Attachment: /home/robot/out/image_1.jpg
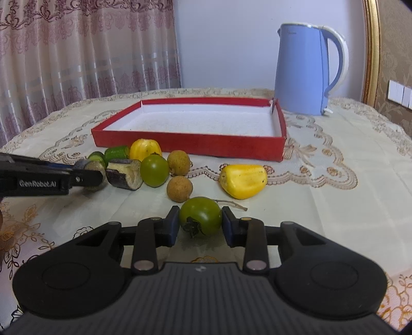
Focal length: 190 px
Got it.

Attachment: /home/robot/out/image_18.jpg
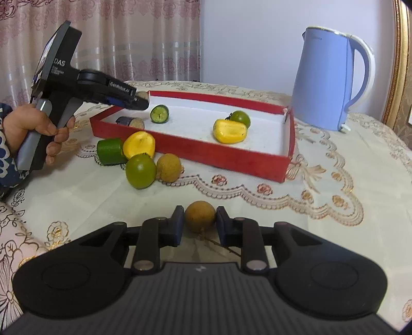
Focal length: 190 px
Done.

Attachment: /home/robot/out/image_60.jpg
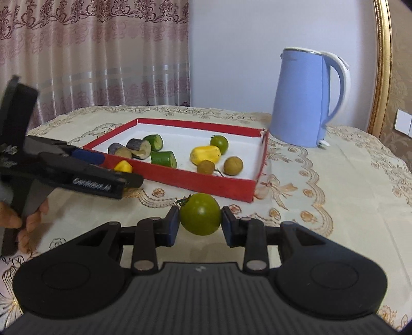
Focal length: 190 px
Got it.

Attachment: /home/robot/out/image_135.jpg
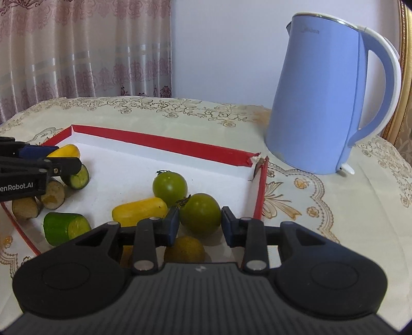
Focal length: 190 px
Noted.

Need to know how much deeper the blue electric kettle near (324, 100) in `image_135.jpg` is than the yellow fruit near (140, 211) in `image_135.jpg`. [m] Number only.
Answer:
0.05
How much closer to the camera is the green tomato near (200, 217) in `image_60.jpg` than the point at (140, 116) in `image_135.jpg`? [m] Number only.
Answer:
0.26
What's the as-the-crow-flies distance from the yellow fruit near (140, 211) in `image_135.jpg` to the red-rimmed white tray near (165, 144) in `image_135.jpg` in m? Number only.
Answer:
0.11
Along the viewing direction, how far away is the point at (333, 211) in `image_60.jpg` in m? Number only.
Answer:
0.22
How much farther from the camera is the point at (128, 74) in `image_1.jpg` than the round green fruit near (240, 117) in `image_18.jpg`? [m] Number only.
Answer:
0.76
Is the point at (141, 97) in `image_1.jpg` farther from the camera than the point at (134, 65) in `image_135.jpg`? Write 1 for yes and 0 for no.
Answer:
0
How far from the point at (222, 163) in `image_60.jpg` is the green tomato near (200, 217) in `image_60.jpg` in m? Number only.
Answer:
0.21
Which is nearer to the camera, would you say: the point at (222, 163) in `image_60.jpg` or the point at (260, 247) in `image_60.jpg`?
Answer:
point at (260, 247) in `image_60.jpg`
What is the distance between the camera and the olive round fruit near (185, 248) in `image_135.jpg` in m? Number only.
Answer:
0.13
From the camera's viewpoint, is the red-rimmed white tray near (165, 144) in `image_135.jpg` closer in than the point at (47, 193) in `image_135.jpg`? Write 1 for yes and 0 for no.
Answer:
0
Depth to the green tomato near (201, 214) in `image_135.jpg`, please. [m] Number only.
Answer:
0.13
